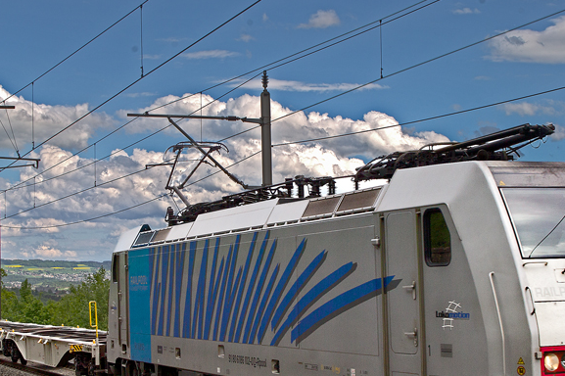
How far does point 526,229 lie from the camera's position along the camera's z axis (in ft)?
26.4

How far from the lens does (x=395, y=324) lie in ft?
30.8

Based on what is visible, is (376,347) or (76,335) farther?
(76,335)

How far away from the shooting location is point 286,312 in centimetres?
1196

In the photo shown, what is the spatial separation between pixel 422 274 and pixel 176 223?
360 inches

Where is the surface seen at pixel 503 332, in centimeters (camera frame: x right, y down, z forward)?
(207, 135, 768)

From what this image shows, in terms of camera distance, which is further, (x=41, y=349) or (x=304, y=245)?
(x=41, y=349)

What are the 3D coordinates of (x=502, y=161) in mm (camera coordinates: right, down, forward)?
(2306, -276, 8708)

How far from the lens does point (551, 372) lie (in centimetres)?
738

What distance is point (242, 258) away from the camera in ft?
44.1

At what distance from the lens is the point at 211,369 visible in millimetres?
14530

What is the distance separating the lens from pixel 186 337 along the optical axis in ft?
51.3

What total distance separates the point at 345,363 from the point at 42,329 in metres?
23.7

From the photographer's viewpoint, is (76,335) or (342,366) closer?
(342,366)

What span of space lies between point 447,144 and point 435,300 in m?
2.03

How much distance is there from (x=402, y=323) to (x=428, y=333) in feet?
1.63

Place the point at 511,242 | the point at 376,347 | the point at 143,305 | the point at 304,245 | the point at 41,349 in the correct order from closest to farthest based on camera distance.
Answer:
the point at 511,242, the point at 376,347, the point at 304,245, the point at 143,305, the point at 41,349

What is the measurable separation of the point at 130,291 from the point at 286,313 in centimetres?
775

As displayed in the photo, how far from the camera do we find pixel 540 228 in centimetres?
812

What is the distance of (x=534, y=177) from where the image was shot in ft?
27.7

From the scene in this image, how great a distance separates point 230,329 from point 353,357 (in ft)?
13.1

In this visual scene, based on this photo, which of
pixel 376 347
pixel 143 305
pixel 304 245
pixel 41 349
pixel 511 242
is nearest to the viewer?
pixel 511 242

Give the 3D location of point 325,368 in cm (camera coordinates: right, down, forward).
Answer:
(57, 239, 1086)
